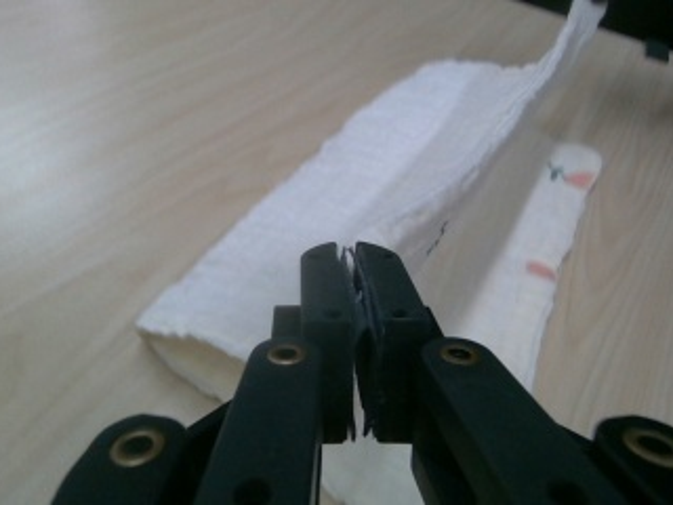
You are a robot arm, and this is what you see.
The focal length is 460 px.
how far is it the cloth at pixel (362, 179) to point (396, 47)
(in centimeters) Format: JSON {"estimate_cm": 19.5}
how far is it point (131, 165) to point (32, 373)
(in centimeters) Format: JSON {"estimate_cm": 12.5}
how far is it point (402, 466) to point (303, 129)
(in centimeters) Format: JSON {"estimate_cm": 20.6}
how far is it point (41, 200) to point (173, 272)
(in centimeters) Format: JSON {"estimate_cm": 8.3}
